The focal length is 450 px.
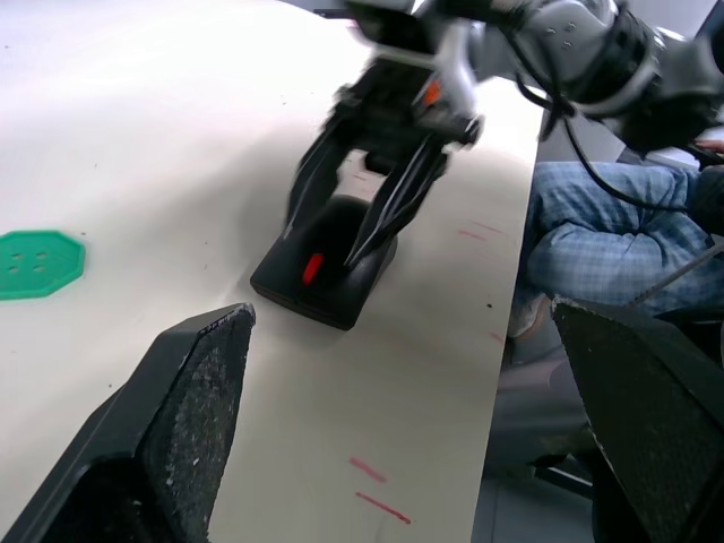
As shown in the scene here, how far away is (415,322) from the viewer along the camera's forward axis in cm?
24.0

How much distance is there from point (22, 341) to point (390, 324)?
0.548 feet

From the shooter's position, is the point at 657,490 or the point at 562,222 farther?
the point at 562,222

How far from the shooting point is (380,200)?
20.5 cm

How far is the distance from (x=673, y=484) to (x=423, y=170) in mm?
169

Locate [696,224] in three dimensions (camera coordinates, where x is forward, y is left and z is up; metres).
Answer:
(0.838, -0.643, 0.095)

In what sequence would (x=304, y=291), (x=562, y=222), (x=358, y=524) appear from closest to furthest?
(x=358, y=524) → (x=304, y=291) → (x=562, y=222)

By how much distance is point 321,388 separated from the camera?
7.72 inches

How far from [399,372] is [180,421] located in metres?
0.16

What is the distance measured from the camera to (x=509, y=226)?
34.2 centimetres

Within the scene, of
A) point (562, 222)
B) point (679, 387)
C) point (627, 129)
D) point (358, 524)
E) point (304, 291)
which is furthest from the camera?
point (562, 222)

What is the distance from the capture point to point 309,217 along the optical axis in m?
0.23

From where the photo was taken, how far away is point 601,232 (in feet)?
2.85

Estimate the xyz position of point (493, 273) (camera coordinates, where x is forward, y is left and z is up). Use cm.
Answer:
(29.2, -8.6, 0.0)

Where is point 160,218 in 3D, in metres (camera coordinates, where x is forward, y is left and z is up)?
(0.263, 0.122, 0.033)

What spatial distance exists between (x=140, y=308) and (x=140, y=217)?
0.08 metres

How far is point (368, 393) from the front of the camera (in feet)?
0.66

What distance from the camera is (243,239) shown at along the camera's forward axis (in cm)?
26.2

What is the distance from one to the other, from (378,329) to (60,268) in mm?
160

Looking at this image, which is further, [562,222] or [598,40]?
[562,222]

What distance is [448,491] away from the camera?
0.566ft

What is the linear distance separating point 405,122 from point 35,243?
0.20m

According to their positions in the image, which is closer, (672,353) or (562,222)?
(672,353)
